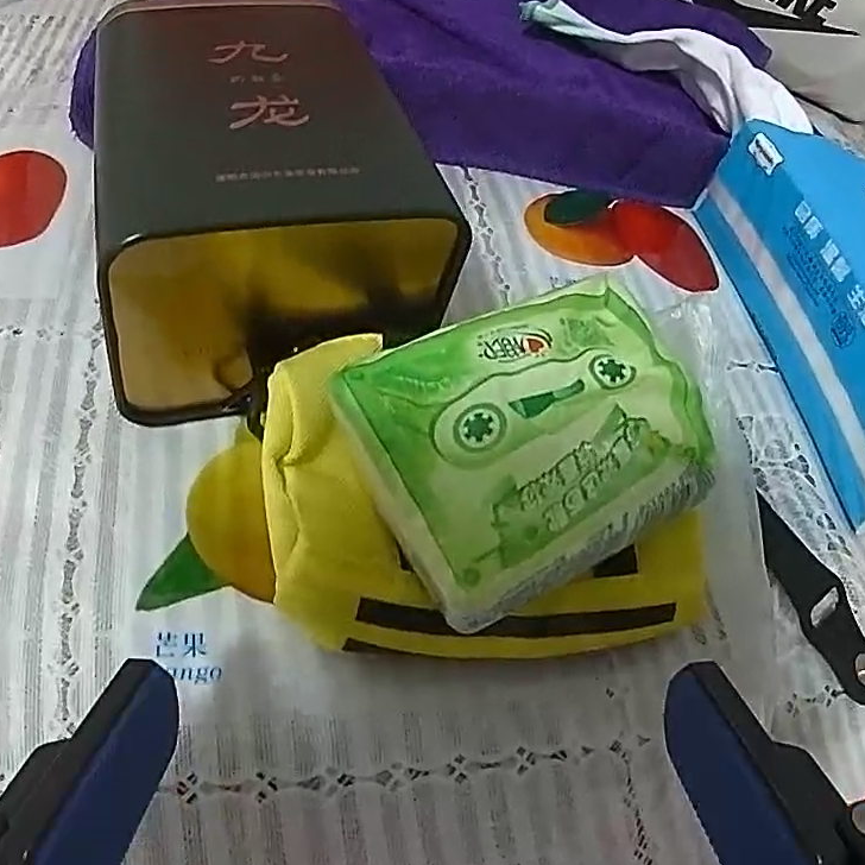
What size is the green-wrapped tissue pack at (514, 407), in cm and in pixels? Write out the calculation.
Actual size ≈ 5.3 cm
Edge pixels: (465, 322), (602, 559)
Size in the image = sqrt((602 - 465)^2 + (559 - 322)^2) = 274 px
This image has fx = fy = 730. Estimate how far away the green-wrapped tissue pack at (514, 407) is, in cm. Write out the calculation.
Depth = focal length * actual size / size in the image = 730 * 5.3 / 274 = 14.1 cm
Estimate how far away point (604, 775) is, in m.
0.152
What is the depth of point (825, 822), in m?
0.070
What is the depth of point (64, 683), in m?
0.135
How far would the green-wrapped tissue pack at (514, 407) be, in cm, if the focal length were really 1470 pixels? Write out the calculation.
Depth = focal length * actual size / size in the image = 1470 * 5.3 / 274 = 28.4 cm
